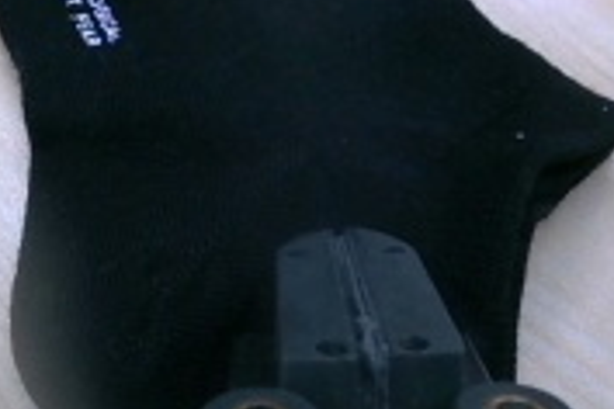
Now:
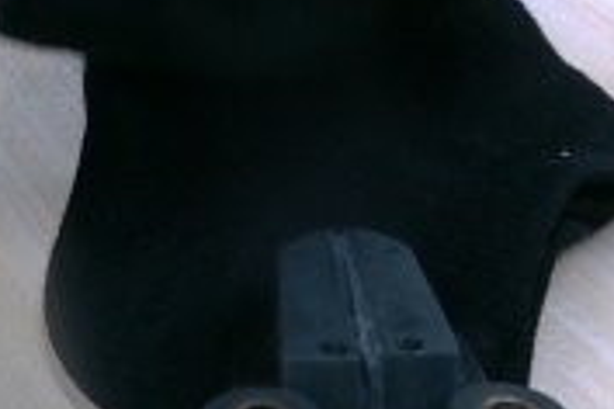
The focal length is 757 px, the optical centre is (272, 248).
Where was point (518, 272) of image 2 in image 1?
moved
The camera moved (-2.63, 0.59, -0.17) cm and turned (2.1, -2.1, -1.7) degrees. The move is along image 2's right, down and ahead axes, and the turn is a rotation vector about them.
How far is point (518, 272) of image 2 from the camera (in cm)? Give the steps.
Match in image 1: it moved, so can't triangulate
Depth ≈ 10.6 cm
